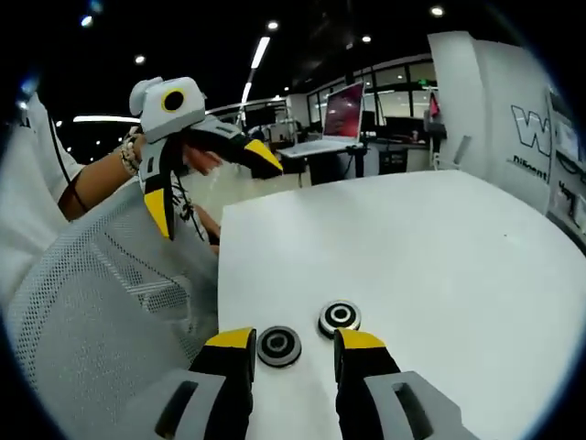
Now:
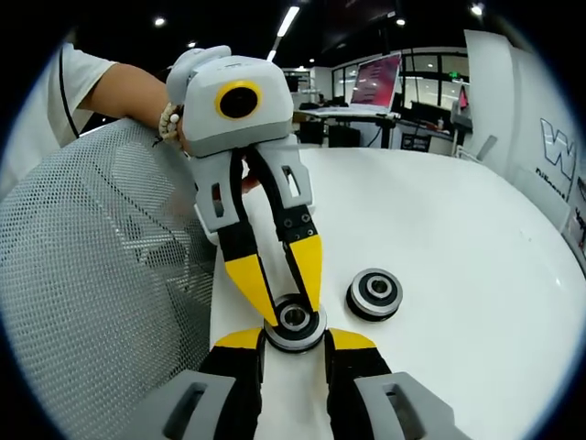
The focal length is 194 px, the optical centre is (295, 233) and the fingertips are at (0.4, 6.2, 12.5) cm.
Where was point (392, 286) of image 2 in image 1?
[351, 312]
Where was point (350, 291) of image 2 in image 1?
[320, 319]
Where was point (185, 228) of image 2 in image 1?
[183, 273]
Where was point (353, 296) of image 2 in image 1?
[322, 323]
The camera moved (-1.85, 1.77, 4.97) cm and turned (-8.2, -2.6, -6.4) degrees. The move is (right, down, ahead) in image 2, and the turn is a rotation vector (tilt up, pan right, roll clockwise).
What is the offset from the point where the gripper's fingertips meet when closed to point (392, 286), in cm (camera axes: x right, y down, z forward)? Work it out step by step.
Same point in image 1: (351, 312)
Lens distortion: too large to triangulate
Depth by eye ≈ 13.2 cm
Right of the camera ≈ 7.4 cm
Down from the camera ≈ 4.0 cm
Offset = (right, down, depth) - fingertips = (7.4, 4.0, 13.2) - (0.4, 6.2, 12.5) = (7.0, -2.2, 0.7) cm
Is that point where the fingertips would close? no
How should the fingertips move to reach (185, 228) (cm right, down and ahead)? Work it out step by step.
Same point in image 1: (183, 273)
Lens distortion: too large to triangulate
Depth by eye ≈ 20.0 cm
Right of the camera ≈ -12.8 cm
Down from the camera ≈ -0.6 cm
Offset = (right, down, depth) - fingertips = (-12.8, -0.6, 20.0) - (0.4, 6.2, 12.5) = (-13.2, -6.8, 7.5) cm
Is that point where the fingertips would close? no
